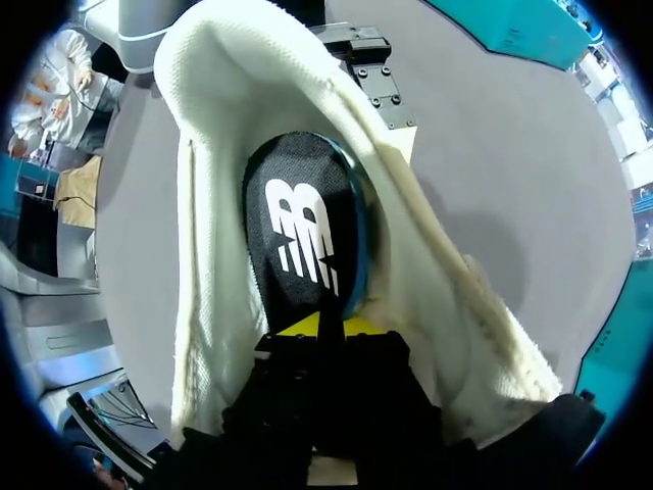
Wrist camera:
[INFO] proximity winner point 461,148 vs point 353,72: point 353,72
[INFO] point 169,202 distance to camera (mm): 161
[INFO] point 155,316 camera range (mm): 153
